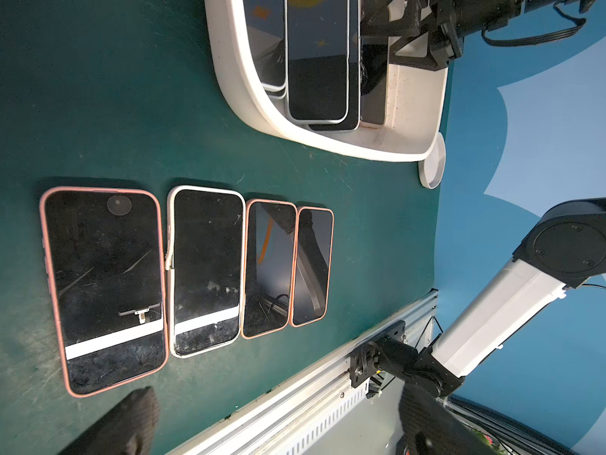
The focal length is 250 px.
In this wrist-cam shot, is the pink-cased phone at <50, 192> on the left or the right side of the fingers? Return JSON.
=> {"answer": "left"}
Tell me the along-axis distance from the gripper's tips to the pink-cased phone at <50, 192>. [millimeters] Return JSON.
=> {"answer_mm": 104}
